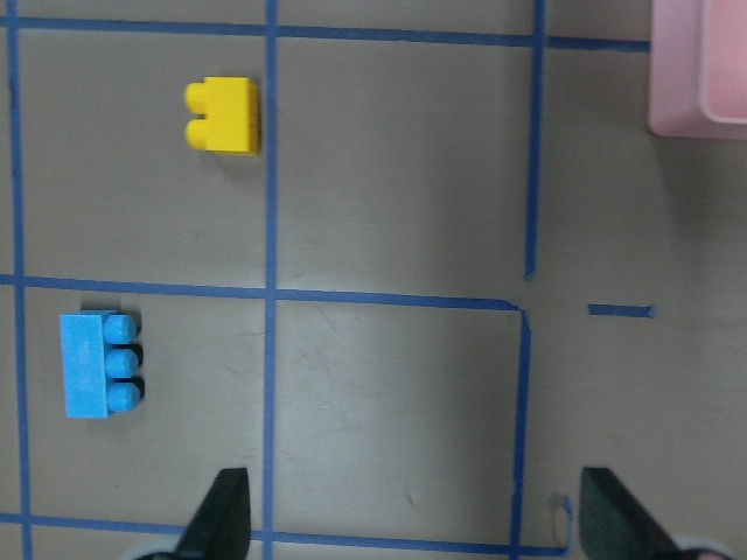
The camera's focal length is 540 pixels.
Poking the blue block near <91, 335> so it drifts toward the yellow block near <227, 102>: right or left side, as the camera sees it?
Left.
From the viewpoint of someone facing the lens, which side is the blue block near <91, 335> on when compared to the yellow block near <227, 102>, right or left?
Right.
